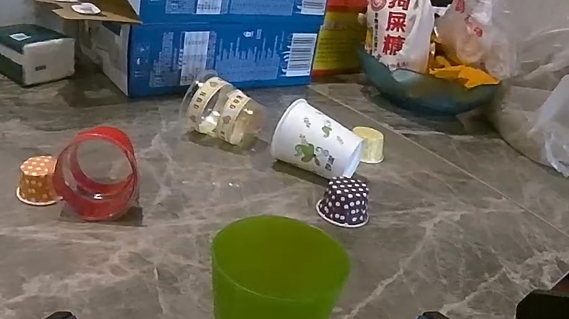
<question>Along the image's horizontal, which way should someone push the red cup near x=95, y=200 to move it toward the white printed paper cup near x=308, y=138, left or right?</question>
<answer>right</answer>
<question>Drawing a vertical divider line midway between the white printed paper cup near x=308, y=138 and the red cup near x=95, y=200, which side of it is the white printed paper cup near x=308, y=138 on, left or right?</question>
<answer>right</answer>
<question>If they were matching objects, which would take up fewer pixels in this wrist-camera shot, the white printed paper cup near x=308, y=138 or the green plastic cup near x=278, y=271?</question>
<answer>the white printed paper cup</answer>
